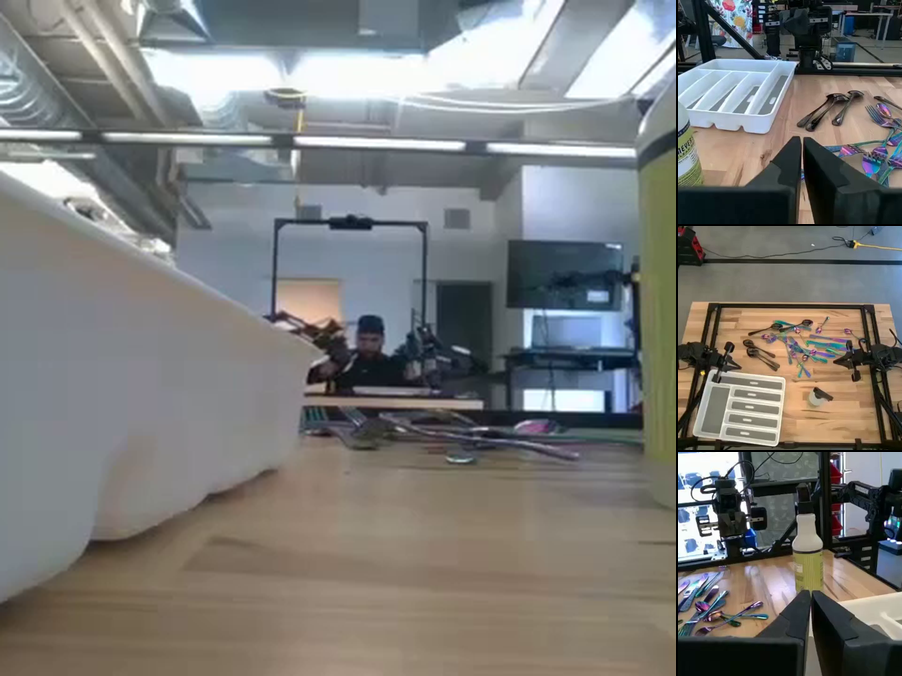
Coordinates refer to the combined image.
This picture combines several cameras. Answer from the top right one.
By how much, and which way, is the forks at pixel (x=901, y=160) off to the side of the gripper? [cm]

It's 17.4 centimeters right.

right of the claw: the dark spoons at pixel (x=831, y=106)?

Yes.

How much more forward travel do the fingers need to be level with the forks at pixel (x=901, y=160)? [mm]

171 millimeters.

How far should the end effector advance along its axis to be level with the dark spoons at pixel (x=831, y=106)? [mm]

356 millimeters ahead.

